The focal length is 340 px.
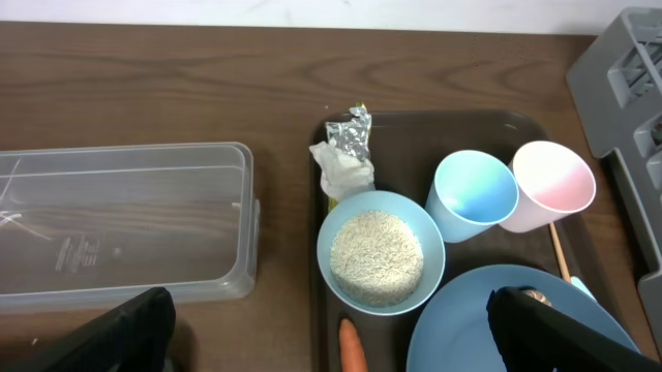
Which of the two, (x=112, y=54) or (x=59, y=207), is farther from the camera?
(x=112, y=54)

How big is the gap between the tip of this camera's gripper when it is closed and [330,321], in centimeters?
25.0

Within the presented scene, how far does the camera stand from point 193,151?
1.018 feet

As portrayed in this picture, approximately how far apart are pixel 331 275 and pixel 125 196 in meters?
0.248

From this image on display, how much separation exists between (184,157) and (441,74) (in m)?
0.372

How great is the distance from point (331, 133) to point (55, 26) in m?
0.497

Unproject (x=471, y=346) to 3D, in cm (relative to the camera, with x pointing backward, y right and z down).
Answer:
(-31.5, 13.0, 15.2)

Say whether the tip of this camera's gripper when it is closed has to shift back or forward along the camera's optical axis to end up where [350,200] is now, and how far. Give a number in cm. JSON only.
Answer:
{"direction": "forward", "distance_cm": 24.3}

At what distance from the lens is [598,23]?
522 mm

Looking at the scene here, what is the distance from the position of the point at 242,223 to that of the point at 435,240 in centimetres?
18.1

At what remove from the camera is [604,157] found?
0.416 m

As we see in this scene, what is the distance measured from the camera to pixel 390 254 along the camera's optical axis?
34.6cm

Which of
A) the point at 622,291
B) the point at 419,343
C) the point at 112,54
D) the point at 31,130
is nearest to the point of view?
the point at 419,343

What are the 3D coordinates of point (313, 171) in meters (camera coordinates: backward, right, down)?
(-0.405, -0.024, -0.019)

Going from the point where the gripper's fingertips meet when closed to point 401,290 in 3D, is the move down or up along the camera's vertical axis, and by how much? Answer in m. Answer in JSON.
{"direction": "down", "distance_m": 0.069}

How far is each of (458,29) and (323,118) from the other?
0.927 ft

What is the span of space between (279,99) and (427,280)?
0.992ft

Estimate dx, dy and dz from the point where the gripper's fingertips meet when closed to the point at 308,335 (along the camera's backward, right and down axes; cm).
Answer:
(-22.6, -2.3, 10.9)

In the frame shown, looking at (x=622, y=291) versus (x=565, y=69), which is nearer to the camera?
(x=622, y=291)

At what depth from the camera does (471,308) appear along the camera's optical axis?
32.4 centimetres

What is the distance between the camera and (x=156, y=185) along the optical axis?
0.358 meters

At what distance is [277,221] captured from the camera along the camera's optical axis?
1.236ft

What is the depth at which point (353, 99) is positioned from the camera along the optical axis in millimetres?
465

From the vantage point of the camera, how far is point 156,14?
0.520 m

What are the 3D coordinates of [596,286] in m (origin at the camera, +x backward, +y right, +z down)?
(-0.345, 0.273, 0.104)

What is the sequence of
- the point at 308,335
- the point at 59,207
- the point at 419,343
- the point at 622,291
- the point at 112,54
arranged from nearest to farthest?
the point at 419,343 → the point at 308,335 → the point at 622,291 → the point at 59,207 → the point at 112,54

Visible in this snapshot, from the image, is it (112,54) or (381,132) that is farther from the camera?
(112,54)
